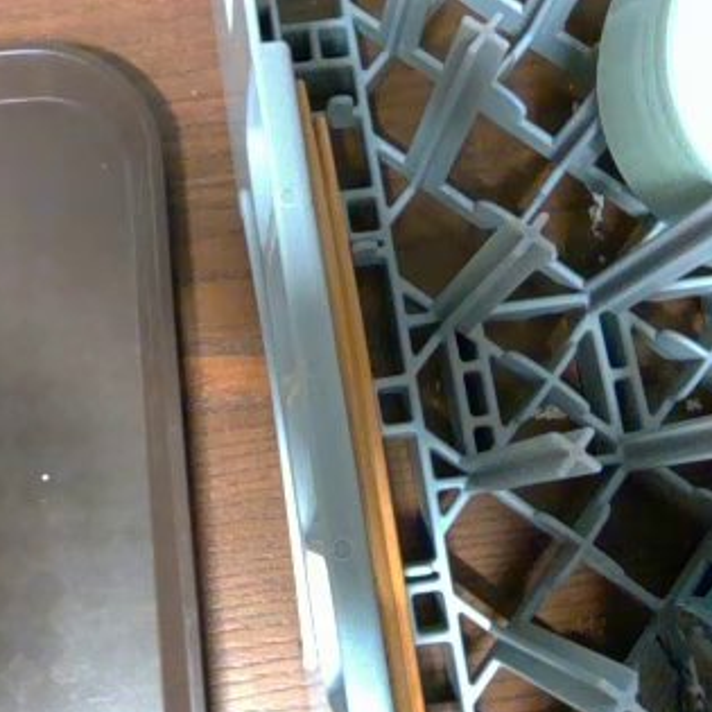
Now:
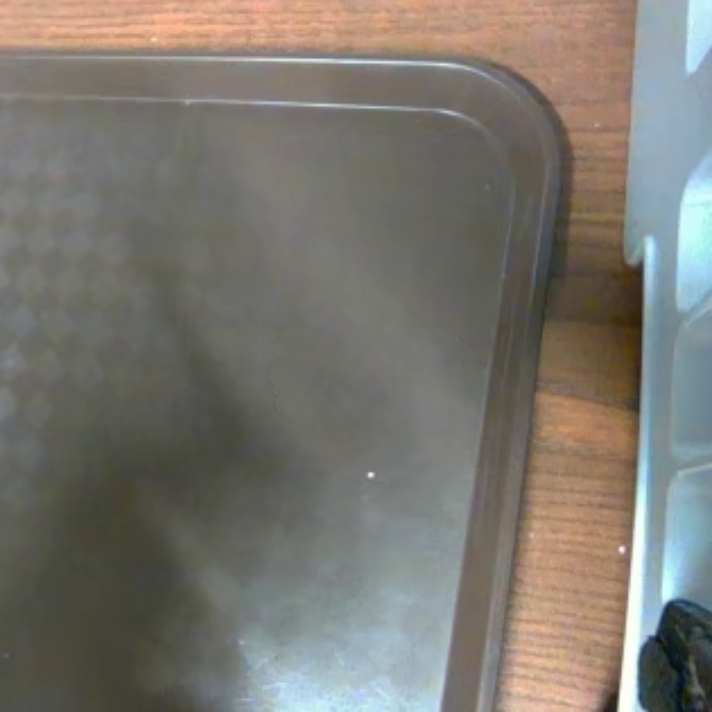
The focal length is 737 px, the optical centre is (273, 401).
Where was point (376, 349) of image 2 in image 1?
[25, 349]
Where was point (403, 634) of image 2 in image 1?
[111, 625]
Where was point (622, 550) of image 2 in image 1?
hidden
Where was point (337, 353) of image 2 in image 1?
out of view
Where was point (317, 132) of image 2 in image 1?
out of view
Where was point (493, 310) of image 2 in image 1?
[132, 287]
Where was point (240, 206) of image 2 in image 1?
out of view
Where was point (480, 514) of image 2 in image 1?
[159, 487]
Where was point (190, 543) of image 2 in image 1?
out of view
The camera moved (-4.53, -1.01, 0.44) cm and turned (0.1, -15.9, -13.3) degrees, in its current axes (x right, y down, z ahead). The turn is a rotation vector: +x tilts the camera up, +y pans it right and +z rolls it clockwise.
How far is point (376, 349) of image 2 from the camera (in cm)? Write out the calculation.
Same point in image 1: (25, 349)
Lens distortion: small
Without the rotation = (25, 349) rotated by (-0.1, 15.9, 13.3) degrees = (254, 323)
Parallax in x = 254 - 376 = -122 px
Pixels from centre = 254 - 273 = -19 px
Depth = (focal length · move right - pixels from centre · move ahead) / parallax = (737 · (-4.53) - (-19) · 0.44) / (-122) = (-3338.61 - (-8.36)) / (-122) = -3330.25 / (-122) = 27.3 cm
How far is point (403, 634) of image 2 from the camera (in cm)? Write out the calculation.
Same point in image 1: (111, 625)
Lens distortion: small
Without the rotation = (111, 625) rotated by (-0.1, 15.9, 13.3) degrees = (271, 601)
Parallax in x = 271 - 403 = -132 px
Pixels from centre = 271 - 273 = -2 px
Depth = (focal length · move right - pixels from centre · move ahead) / parallax = (737 · (-4.53) - (-2) · 0.44) / (-132) = (-3338.61 - (-0.88)) / (-132) = -3337.73 / (-132) = 25.3 cm
